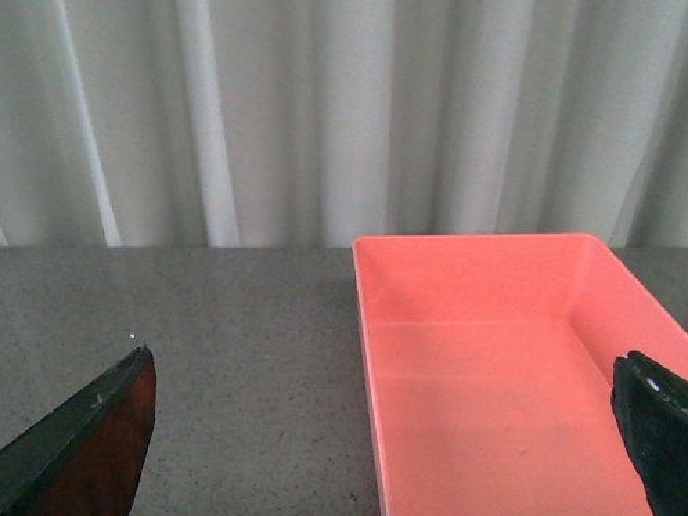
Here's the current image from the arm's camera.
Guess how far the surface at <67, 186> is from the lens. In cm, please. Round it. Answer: 72 cm
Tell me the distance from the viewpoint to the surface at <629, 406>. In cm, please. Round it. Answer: 10 cm
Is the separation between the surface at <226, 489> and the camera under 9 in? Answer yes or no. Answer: No
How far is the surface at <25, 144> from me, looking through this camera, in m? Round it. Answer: 0.67 m
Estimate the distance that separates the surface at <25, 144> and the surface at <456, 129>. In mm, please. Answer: 534 mm
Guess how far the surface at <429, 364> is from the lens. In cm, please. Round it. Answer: 53 cm
